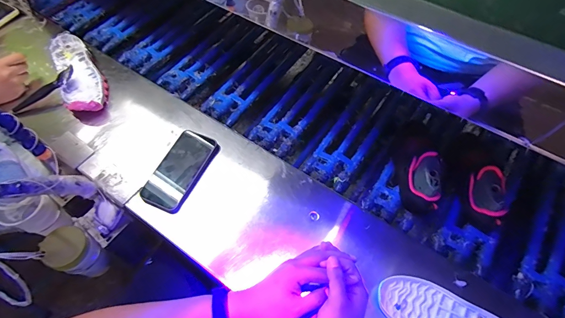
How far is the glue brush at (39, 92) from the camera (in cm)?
71.2
